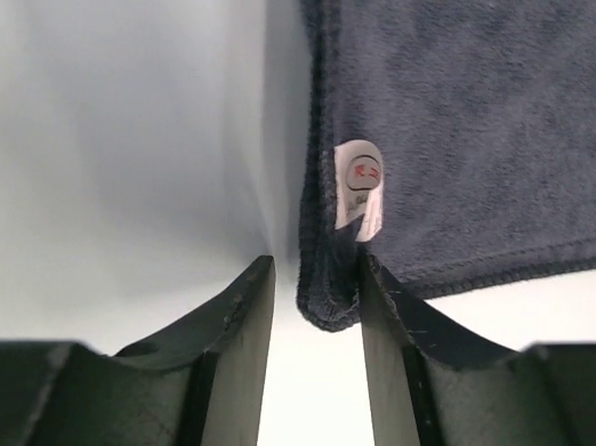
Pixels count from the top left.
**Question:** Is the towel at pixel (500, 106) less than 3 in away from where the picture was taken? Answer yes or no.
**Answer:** No

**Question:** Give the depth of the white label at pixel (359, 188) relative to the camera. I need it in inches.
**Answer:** 5.4 in

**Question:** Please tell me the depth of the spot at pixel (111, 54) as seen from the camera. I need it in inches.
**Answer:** 4.4 in

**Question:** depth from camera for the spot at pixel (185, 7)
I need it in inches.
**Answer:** 4.4 in

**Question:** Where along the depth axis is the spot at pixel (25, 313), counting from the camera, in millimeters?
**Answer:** 139 mm

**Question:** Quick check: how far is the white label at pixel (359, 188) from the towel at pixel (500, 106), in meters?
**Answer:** 0.056 m

